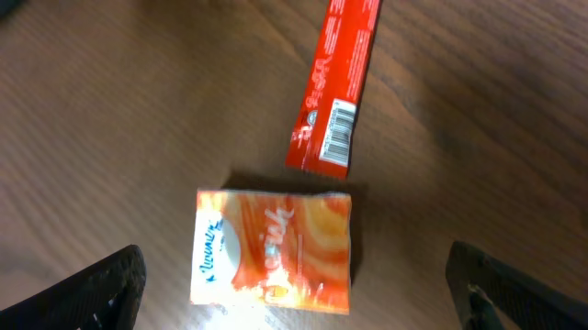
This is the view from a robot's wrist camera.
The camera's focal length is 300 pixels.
Operator: How far is the white barcode strip from the end of the gripper fingers?
1) 4 centimetres 2) 9 centimetres
Robot: 2
Operator: From the tips of the fingers, how far forward along the approach axis is the orange packet seen at (272, 246) (cm)? Round it.
Robot: 3 centimetres
